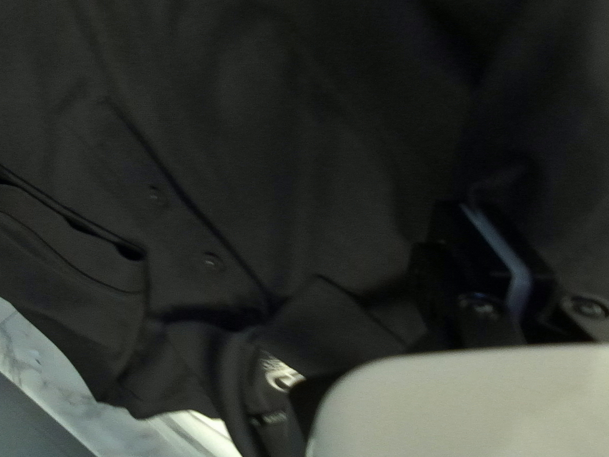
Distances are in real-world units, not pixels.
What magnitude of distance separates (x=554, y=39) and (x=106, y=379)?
1.288 ft

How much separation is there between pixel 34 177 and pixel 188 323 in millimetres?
136

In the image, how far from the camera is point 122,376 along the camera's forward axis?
413 mm

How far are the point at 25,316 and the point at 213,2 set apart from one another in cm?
31.7

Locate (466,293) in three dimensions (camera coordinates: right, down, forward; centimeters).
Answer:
(3.6, 1.5, 12.0)

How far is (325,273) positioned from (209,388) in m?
0.141

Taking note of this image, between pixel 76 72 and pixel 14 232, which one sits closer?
pixel 76 72

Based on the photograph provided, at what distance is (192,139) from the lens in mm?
256

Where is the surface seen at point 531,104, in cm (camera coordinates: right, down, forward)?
(7.2, -4.0, 17.6)

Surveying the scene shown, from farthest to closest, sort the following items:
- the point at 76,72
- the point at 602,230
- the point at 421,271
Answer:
the point at 76,72 > the point at 602,230 > the point at 421,271

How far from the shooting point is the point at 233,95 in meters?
0.235

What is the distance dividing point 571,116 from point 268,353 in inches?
7.40

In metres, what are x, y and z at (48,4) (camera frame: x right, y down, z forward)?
(-0.122, -0.107, 0.239)

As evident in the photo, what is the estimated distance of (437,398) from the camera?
73 millimetres

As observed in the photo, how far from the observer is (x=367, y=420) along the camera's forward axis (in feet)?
0.228

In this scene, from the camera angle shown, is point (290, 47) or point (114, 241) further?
point (114, 241)

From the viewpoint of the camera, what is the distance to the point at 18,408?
550mm

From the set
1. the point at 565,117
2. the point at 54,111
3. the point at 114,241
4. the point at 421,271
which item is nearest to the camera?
the point at 421,271

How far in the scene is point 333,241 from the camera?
260mm

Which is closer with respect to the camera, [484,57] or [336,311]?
[484,57]

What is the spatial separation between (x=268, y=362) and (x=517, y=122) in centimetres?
20.8

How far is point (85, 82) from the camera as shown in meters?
0.258

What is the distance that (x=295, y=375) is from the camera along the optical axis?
0.319m
